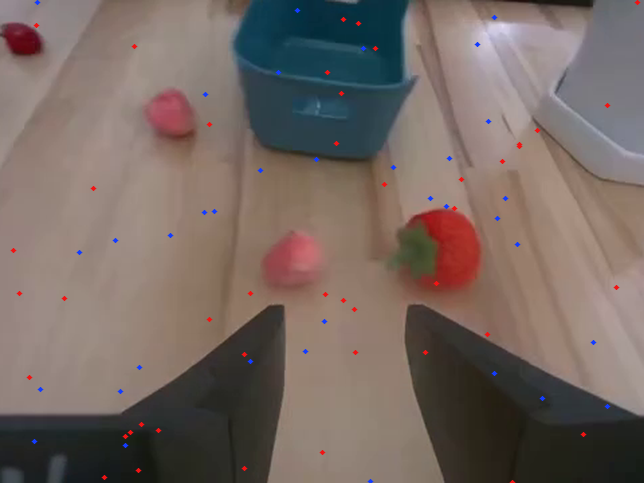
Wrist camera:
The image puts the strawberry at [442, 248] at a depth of 20 cm.
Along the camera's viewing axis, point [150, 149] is 27 cm out.
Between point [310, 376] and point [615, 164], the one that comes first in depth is point [310, 376].
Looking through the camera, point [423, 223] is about 21 cm away.
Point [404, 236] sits 21 cm from the camera.
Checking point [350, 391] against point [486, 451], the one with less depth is point [486, 451].
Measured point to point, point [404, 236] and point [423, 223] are 1 cm apart.
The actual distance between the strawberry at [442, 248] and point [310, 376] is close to 8 cm.
